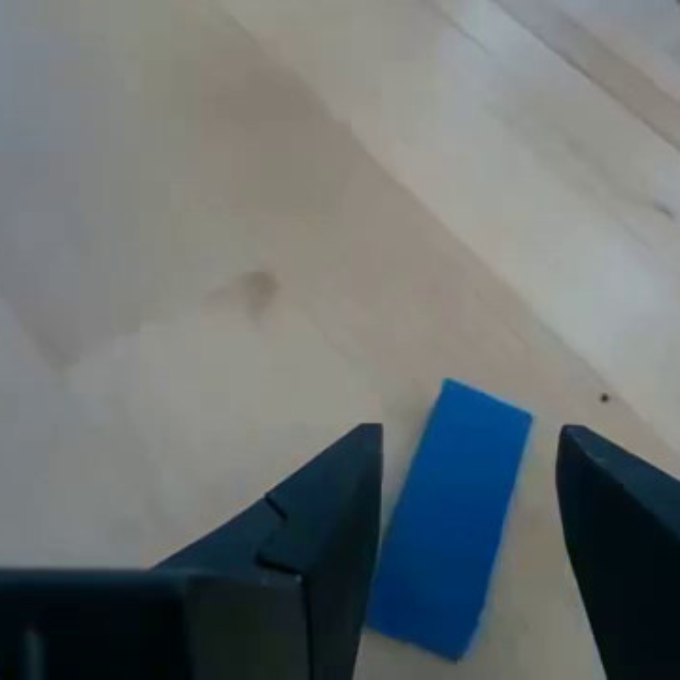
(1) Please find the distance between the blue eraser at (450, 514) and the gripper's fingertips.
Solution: It measures 1.4cm.
